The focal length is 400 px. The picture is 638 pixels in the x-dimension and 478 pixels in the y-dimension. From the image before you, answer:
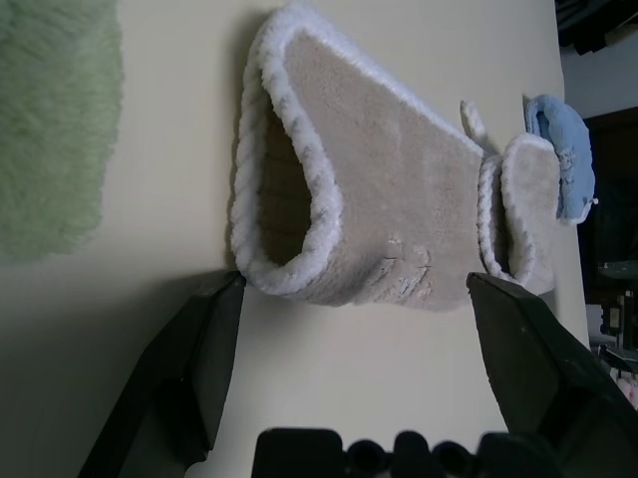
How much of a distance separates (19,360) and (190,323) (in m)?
0.038

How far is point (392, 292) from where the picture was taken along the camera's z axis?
168 millimetres

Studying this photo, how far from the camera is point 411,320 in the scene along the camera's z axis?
0.724 ft

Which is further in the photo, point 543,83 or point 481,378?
point 543,83

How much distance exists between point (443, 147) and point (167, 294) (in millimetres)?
190

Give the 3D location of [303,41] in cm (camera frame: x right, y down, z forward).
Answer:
(-0.6, -7.6, 14.7)

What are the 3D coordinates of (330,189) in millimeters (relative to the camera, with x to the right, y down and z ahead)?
(3, -15, 114)

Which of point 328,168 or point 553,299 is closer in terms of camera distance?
point 328,168

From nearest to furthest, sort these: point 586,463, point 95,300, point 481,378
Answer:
point 586,463 < point 95,300 < point 481,378

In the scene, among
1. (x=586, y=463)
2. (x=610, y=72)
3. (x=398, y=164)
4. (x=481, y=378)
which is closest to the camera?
(x=586, y=463)

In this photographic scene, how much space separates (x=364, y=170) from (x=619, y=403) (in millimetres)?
121

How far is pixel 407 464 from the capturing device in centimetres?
5.9

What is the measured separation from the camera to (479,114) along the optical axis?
0.350 meters

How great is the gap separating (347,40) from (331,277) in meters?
0.108

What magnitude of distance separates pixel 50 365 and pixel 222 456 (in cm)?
6.0

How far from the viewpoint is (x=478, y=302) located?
116mm

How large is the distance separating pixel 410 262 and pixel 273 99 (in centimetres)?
8.9

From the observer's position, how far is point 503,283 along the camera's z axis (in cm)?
10.9

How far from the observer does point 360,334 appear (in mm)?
183

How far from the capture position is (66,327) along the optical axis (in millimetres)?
92

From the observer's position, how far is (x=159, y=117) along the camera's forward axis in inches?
4.50

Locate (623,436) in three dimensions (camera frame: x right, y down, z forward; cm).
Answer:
(5.0, 3.2, 6.5)

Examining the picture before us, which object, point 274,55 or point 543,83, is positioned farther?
point 543,83
